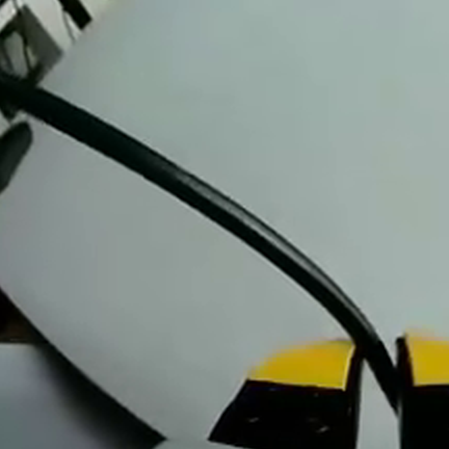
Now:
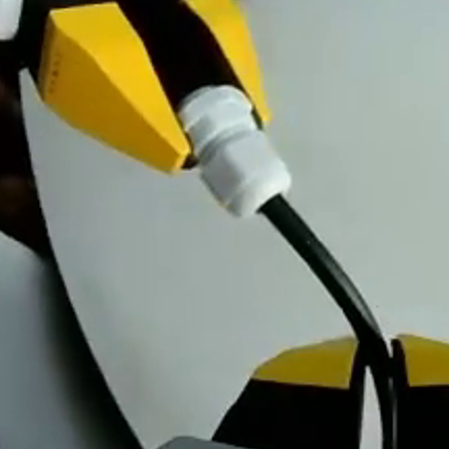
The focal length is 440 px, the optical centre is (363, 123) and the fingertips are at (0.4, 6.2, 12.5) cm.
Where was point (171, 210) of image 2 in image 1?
[100, 220]
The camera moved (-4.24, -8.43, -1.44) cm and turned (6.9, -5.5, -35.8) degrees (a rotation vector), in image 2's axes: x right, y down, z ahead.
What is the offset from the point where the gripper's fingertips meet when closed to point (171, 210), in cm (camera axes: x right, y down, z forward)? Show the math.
Same point in image 1: (100, 220)
Lens distortion: too large to triangulate
Estimated depth: about 32.5 cm
Right of the camera: about -15.4 cm
Down from the camera: about 7.0 cm
From the fingertips = (right, down, depth) - fingertips = (-15.4, 7.0, 32.5) - (0.4, 6.2, 12.5) = (-15.8, 0.8, 20.0) cm
Between the fingers? no
